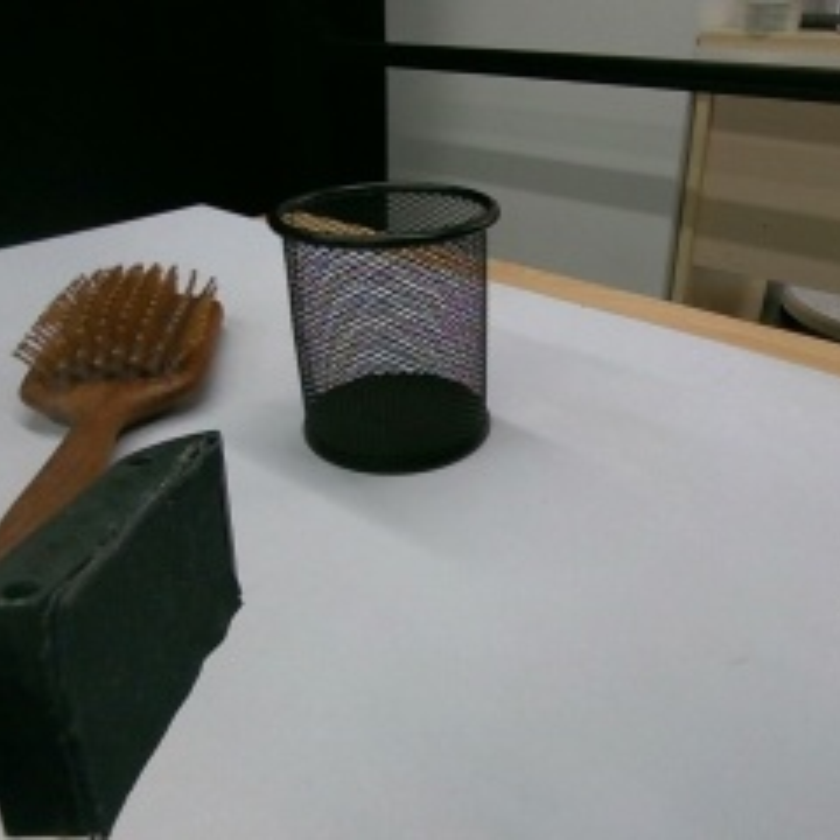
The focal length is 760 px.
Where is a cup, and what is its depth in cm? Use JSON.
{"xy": [390, 323], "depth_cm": 28.5}
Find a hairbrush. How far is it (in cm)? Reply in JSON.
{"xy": [99, 376], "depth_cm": 34.6}
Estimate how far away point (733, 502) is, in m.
0.30
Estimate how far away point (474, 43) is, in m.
1.61
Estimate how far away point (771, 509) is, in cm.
29.3
